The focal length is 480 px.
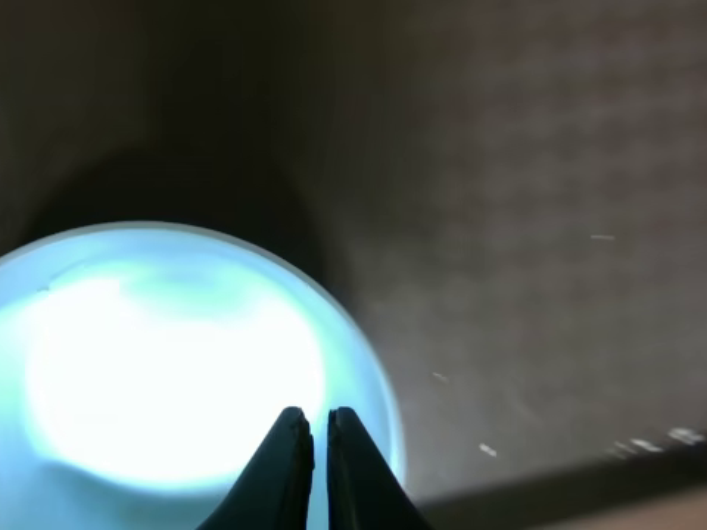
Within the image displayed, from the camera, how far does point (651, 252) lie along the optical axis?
18.2 cm

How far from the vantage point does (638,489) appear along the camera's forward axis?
0.624 ft

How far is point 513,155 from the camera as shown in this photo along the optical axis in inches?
6.51

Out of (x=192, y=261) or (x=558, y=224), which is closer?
(x=192, y=261)

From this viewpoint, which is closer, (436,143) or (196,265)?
(196,265)

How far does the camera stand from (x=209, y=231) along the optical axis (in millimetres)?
141

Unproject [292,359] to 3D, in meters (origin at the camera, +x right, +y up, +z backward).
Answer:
(-0.020, -0.030, -0.152)

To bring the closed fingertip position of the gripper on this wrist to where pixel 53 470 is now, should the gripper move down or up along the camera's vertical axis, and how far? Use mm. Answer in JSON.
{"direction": "down", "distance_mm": 29}

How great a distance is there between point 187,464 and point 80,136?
108mm

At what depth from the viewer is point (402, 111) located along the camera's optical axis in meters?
0.155

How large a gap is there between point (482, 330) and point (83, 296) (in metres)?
0.130

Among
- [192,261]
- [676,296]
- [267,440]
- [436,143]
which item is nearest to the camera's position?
[267,440]

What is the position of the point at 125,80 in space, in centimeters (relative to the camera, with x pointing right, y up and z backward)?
(-6.8, 5.5, -13.6)

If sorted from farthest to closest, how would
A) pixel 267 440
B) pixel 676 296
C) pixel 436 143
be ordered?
pixel 676 296
pixel 436 143
pixel 267 440

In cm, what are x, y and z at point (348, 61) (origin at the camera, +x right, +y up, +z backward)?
(-0.2, 6.4, -14.9)

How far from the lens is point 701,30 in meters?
0.173

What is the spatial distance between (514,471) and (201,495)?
114 millimetres

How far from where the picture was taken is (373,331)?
164mm

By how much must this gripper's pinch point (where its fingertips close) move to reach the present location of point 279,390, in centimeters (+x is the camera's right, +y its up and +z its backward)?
(-1.5, -0.7, -5.8)

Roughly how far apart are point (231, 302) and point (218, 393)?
30 millimetres

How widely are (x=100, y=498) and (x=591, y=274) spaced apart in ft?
0.596

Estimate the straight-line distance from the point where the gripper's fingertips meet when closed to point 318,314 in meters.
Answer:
0.058

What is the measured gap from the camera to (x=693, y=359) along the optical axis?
0.630 ft

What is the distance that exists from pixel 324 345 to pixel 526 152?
0.093 m

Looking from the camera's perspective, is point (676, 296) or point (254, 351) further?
point (676, 296)

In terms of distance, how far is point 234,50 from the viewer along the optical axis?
0.142 m

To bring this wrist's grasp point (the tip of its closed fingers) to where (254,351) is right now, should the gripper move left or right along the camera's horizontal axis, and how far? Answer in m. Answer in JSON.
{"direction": "left", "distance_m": 0.022}
